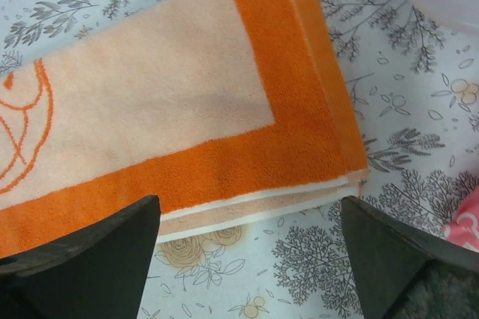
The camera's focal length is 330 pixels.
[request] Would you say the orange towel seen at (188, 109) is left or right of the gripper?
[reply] Left
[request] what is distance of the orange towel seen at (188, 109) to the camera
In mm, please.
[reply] 253 millimetres
